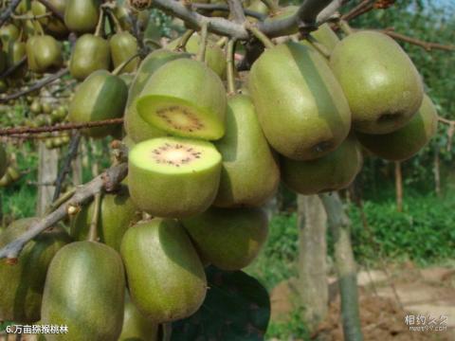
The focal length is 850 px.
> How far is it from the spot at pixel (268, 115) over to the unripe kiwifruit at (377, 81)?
59 millimeters
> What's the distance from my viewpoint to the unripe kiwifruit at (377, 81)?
436 millimeters
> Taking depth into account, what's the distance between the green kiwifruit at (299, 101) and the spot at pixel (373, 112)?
41 millimeters
